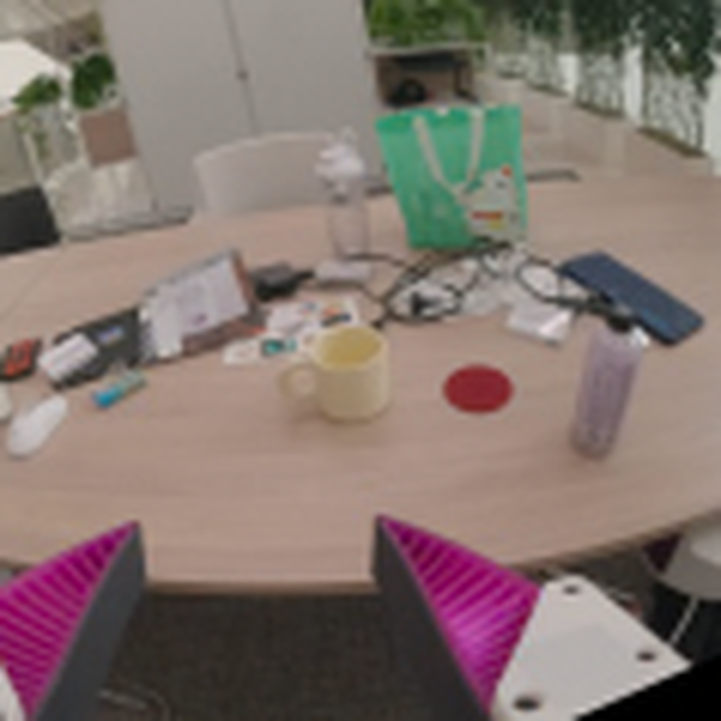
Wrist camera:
Please report the distance between the lens and pixel (293,402). The range from the camera to pixel (293,402) is 27.2 in.
Looking at this photo, what's the depth of the pale cup-like vessel @ (336,372)? The picture puts the pale cup-like vessel @ (336,372) at a depth of 24.1 in.
From the camera, how far is pixel (457,136)? In this image, the depth of pixel (457,136) is roughly 34.6 in.
Which sits in front relative to the camera, the long oval wooden table @ (245,469) or the green box @ (439,178)? Between the long oval wooden table @ (245,469) and the green box @ (439,178), the one more in the foreground is the long oval wooden table.
